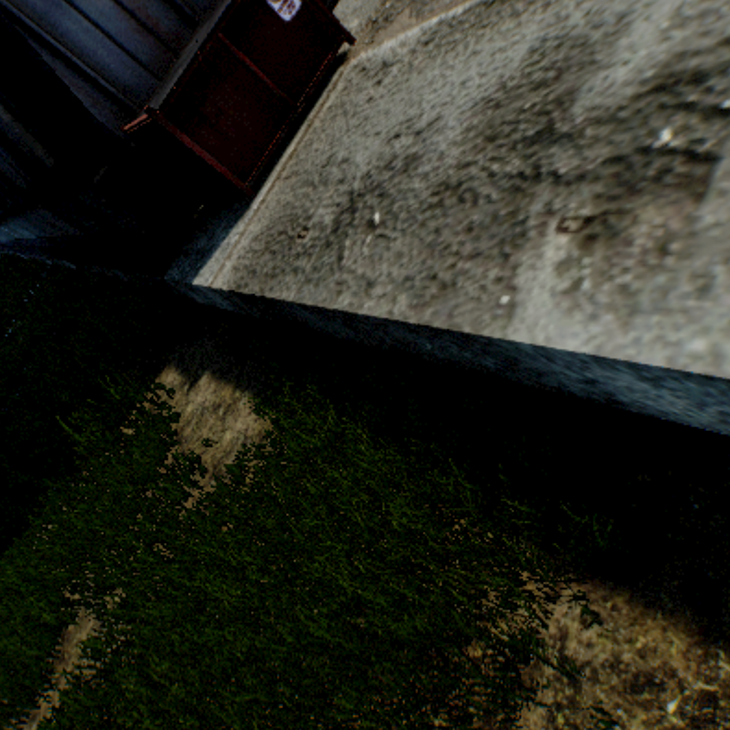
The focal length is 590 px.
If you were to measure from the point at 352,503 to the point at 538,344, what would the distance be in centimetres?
161

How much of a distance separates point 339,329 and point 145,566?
249 cm

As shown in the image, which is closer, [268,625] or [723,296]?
[723,296]

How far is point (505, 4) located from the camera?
3.92m

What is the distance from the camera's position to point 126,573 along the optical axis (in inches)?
195

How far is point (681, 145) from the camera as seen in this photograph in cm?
235

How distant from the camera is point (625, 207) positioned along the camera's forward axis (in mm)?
2387

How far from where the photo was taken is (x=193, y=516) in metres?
4.45

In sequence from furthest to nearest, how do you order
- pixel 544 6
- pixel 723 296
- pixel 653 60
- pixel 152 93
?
1. pixel 152 93
2. pixel 544 6
3. pixel 653 60
4. pixel 723 296

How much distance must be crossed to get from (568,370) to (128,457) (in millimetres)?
4869

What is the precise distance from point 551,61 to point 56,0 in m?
5.17

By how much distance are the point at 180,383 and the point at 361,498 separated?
361 centimetres

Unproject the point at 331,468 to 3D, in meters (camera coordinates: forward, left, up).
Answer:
(3.78, 0.23, -0.64)

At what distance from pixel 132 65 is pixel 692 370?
6364 mm

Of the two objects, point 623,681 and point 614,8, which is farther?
point 614,8

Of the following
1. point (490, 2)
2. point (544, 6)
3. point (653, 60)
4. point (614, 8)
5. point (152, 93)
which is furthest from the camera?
point (152, 93)

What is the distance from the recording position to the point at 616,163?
254cm

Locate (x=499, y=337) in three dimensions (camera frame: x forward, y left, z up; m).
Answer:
(2.50, -0.54, 0.12)

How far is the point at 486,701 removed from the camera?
2.44 meters

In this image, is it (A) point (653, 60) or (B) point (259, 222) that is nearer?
(A) point (653, 60)

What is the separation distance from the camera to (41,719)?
15.3ft

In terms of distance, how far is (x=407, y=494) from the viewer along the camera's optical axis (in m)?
3.14

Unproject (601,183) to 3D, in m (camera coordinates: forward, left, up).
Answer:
(2.54, -0.97, 0.76)
